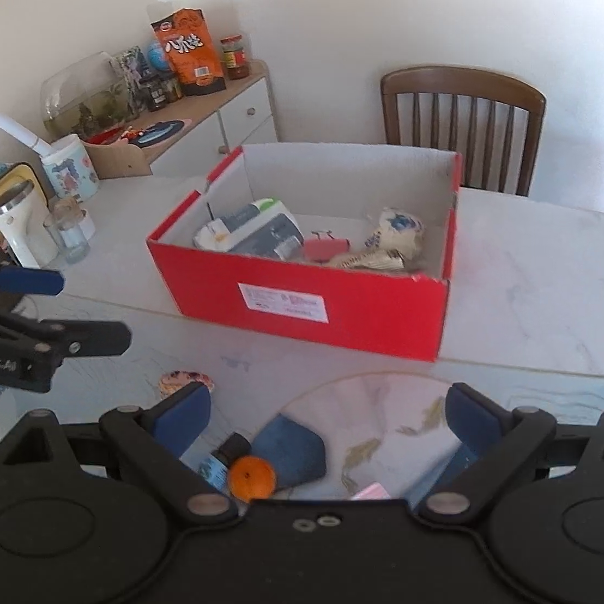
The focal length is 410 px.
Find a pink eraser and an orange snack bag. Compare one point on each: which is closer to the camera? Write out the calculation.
Pink eraser: at (315, 248), depth ~ 46.6 cm
Orange snack bag: at (194, 59), depth ~ 94.9 cm
Comparison: 46.6 < 94.9
Closer to the camera: pink eraser
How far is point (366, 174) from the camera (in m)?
0.48
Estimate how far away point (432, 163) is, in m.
0.44
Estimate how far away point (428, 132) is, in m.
1.10
